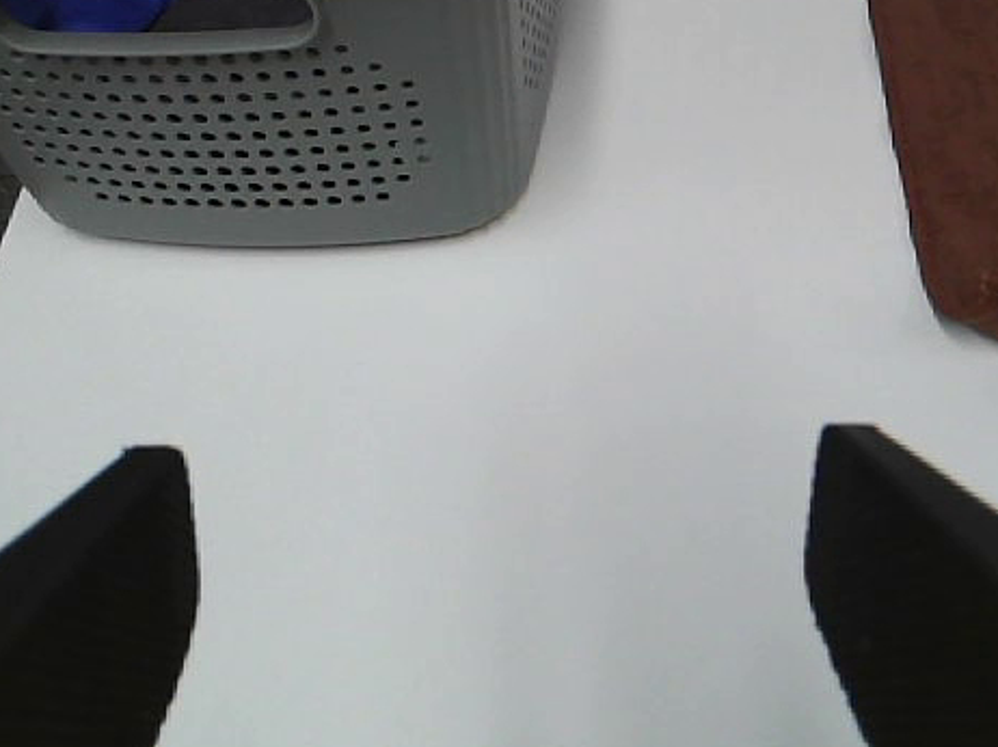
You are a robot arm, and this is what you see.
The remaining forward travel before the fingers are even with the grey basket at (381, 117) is 29.2 cm.
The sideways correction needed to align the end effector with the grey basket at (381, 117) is 3.7 cm to the left.
